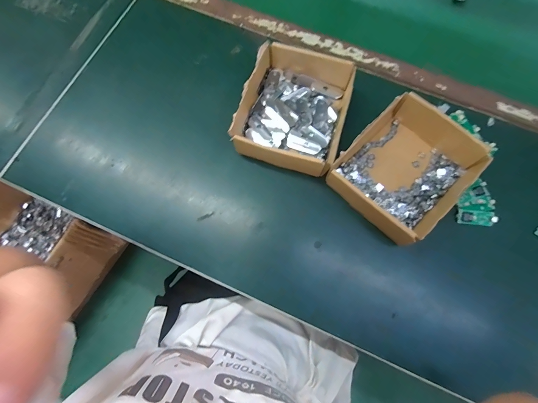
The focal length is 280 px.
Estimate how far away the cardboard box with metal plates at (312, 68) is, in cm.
41.9
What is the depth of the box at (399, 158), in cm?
39.2
